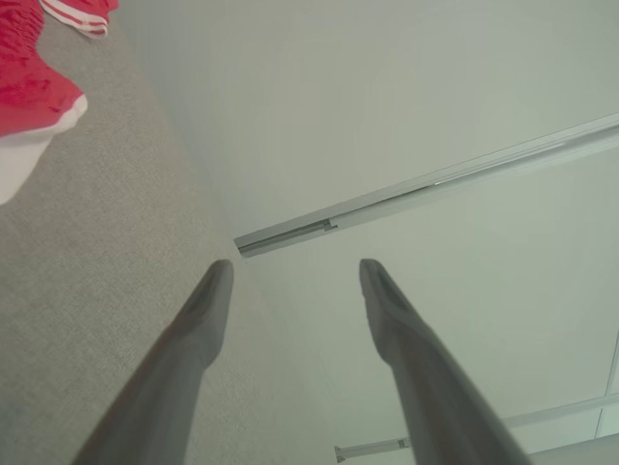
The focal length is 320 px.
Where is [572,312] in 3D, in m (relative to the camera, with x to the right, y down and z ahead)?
(0.828, 0.252, 0.967)

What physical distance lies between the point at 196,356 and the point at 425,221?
808 millimetres

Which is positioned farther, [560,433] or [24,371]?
[560,433]

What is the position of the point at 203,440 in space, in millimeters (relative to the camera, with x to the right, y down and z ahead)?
(-81, 159, 228)

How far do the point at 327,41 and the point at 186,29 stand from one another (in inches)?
10.40

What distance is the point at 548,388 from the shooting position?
43.89 inches

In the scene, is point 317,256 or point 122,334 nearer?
point 122,334

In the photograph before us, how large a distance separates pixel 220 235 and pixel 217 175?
34.0cm

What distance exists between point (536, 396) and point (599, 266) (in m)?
0.569

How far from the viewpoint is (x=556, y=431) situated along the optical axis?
122.4cm

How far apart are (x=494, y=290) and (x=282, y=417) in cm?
77.7

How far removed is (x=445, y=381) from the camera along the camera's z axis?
0.207 feet

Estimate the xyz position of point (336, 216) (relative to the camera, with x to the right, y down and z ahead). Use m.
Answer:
(0.070, -0.040, 0.795)

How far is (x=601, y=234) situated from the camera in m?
0.850

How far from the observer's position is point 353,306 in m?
0.915

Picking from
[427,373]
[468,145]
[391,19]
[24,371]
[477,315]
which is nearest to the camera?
[427,373]

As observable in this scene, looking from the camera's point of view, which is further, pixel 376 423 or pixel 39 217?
pixel 376 423

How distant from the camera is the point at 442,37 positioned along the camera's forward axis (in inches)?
24.47

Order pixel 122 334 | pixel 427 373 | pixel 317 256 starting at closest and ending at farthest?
pixel 427 373, pixel 122 334, pixel 317 256

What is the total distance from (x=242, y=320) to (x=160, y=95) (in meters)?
0.510

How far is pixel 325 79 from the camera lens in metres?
0.641

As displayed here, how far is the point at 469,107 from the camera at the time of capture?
686 millimetres

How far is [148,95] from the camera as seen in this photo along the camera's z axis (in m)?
0.338
